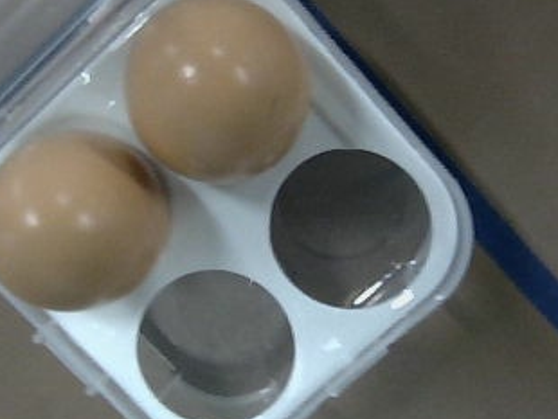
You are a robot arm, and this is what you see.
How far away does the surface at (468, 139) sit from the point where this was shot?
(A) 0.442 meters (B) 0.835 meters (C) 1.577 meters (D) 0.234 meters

D

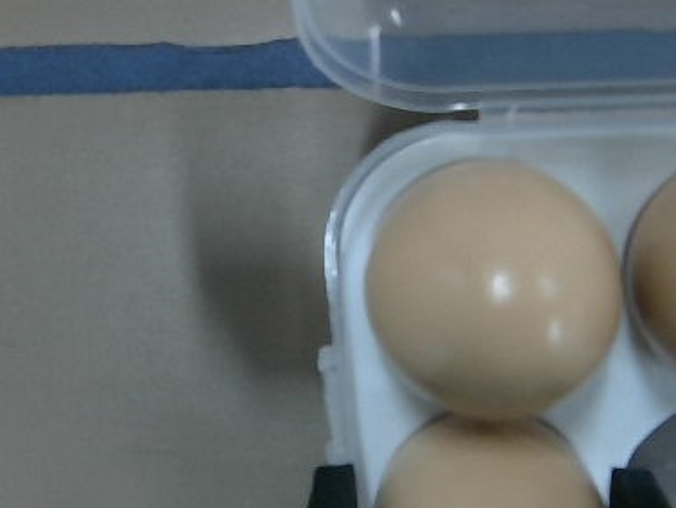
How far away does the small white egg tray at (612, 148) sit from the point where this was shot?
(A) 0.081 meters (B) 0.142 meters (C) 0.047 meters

B

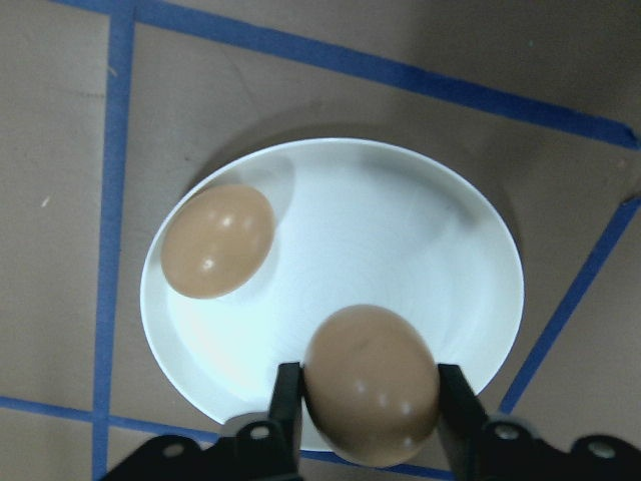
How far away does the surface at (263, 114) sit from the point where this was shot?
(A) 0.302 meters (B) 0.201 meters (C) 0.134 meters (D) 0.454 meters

B

